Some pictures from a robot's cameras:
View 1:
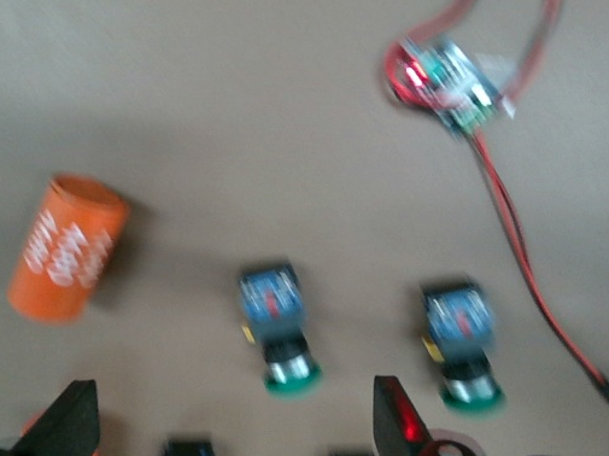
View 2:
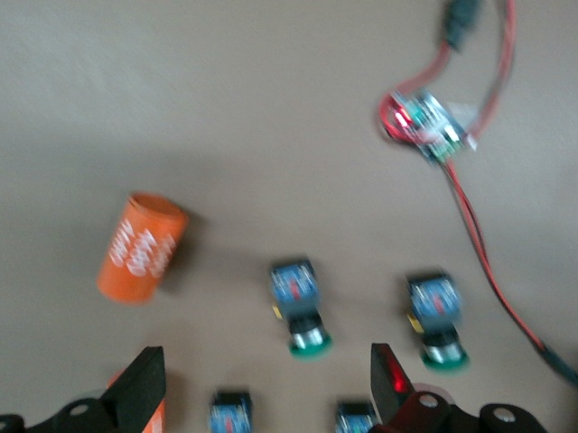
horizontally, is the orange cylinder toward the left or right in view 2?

left

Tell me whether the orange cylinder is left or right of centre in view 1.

left

